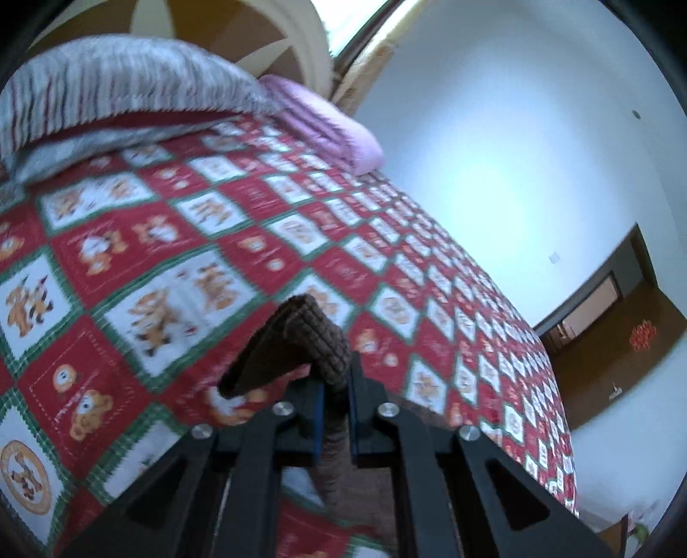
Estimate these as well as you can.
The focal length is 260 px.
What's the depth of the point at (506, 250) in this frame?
about 1.852 m
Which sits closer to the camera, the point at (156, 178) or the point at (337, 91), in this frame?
the point at (156, 178)
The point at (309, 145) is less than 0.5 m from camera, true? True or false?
false
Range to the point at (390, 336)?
about 0.355 m
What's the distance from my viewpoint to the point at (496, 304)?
about 0.900 m
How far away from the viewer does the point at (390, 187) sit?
about 1.063 m
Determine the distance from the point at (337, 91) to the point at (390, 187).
about 0.706 m
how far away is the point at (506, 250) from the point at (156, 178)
about 2.315 m
